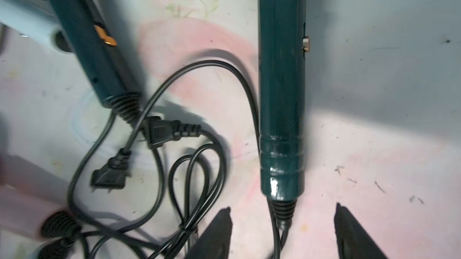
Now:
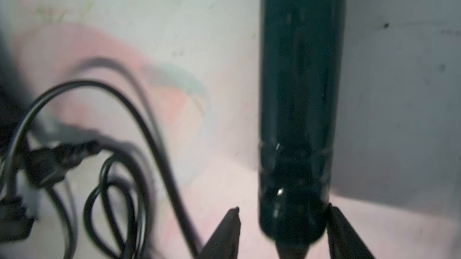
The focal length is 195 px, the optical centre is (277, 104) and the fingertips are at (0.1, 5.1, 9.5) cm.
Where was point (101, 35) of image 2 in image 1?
[221, 30]
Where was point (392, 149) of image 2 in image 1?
[446, 127]
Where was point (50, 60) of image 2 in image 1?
[171, 45]
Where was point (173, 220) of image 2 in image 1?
[258, 178]
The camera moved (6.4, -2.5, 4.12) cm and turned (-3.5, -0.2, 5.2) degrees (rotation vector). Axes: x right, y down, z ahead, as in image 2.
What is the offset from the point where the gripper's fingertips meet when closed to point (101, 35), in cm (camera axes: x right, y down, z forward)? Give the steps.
In image 1: (221, 30)
Lens distortion: small
Without the rotation = (221, 30) rotated by (3.5, 0.2, -5.2) degrees = (213, 22)
Shift in x = 213 - 101 = 112 px
Pixels from centre = 213 - 277 = -64 px
Depth = (focal length × move right - pixels from centre × move ahead) / shift = (195 × 6.4 - (-64) × 4.12) / 112 = (1248 - (-263.68)) / 112 = 1511.68 / 112 = 13.5 cm
Right of the camera ≈ -12.2 cm
Down from the camera ≈ -4.5 cm
From the fingertips = (right, down, depth) - fingertips = (-12.2, -4.5, 13.5) - (0.1, 5.1, 9.5) = (-12.3, -9.6, 4.0) cm
Between the fingers? no
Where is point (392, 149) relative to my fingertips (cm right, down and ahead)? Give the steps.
In image 1: (446, 127)
Lens distortion: small
Without the rotation = (446, 127) rotated by (3.5, 0.2, -5.2) degrees = (448, 100)
Shift in x = 448 - 392 = 56 px
Pixels from centre = 448 - 277 = 171 px
Depth = (focal length × move right - pixels from centre × move ahead) / shift = (195 × 6.4 - 171 × 4.12) / 56 = (1248 - 704.52) / 56 = 543.48 / 56 = 9.7 cm
Right of the camera ≈ 5.8 cm
Down from the camera ≈ 2.1 cm
From the fingertips = (right, down, depth) - fingertips = (5.8, 2.1, 9.7) - (0.1, 5.1, 9.5) = (5.7, -3.0, 0.2) cm
Between the fingers? no
